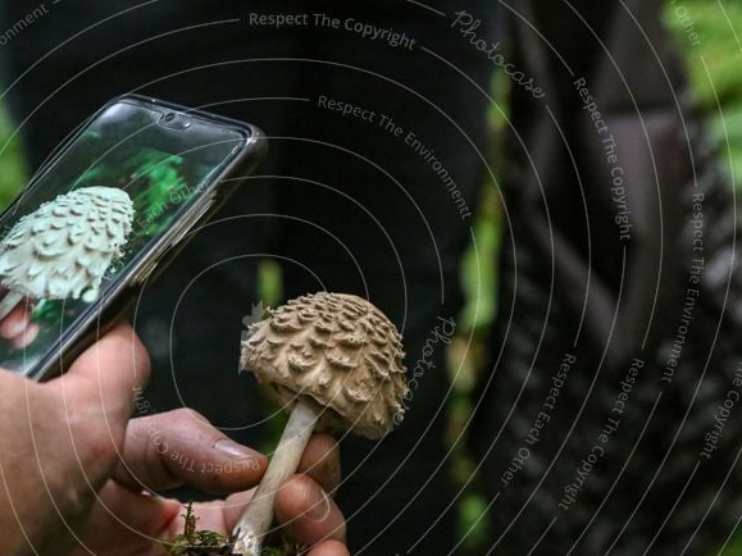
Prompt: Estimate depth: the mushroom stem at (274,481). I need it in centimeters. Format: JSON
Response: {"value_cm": 51.8}

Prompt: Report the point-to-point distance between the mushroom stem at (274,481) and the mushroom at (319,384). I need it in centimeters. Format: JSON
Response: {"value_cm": 3.4}

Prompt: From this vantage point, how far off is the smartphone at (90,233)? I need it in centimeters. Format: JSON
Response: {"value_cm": 51.0}

